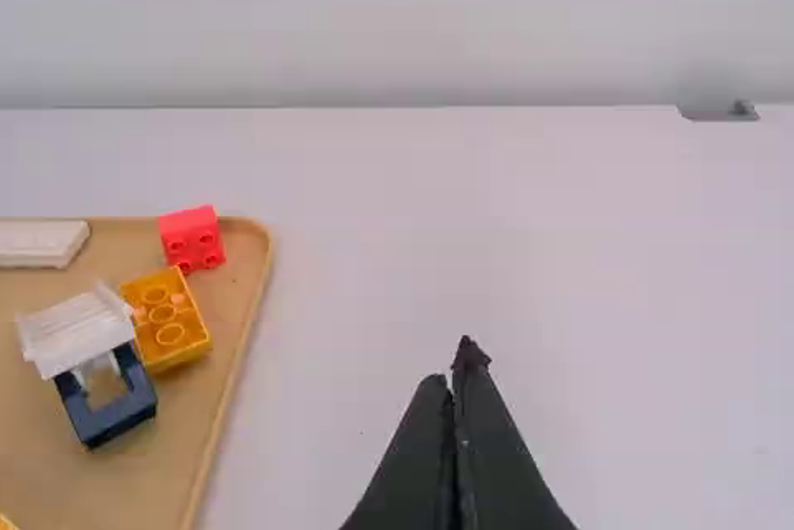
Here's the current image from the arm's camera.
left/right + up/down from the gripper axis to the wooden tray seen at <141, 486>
13.3 centimeters to the left / 16.9 centimeters down

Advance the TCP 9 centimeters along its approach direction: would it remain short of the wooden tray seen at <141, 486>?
Yes

